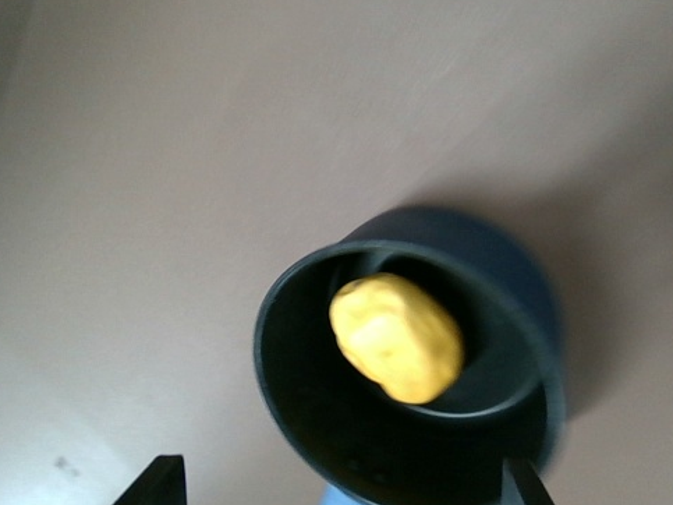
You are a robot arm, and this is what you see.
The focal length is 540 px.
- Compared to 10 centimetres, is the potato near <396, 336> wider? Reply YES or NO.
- NO
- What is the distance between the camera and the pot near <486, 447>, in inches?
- 13.2 inches
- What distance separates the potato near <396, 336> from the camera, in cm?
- 30.7 centimetres
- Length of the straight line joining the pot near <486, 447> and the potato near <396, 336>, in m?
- 0.097 metres
